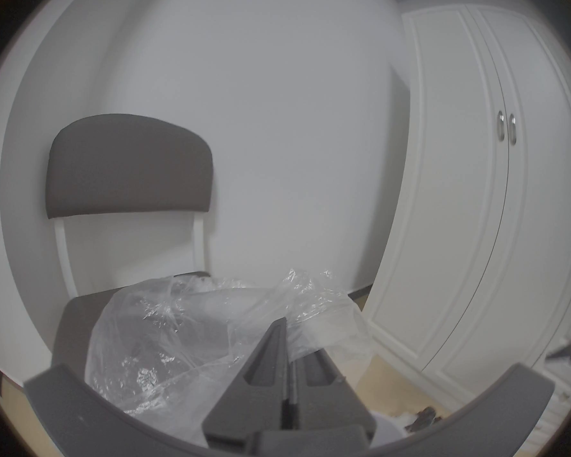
Find the distance between the spot at (426, 210) and the camera. Answer in mm. Approx. 501 mm.
is the spot at (229, 266) further away than 1100 mm from cam
Yes or no? No.
What is the distance between the spot at (427, 186) and the spot at (172, 271), measured point to point, in mm? Approx. 921 mm.
Are the camera and the spot at (379, 215) less than 500 mm apart? Yes or no? No.
Tell me the distance between the camera and the spot at (427, 186). Answer in mm. Approx. 491 mm.
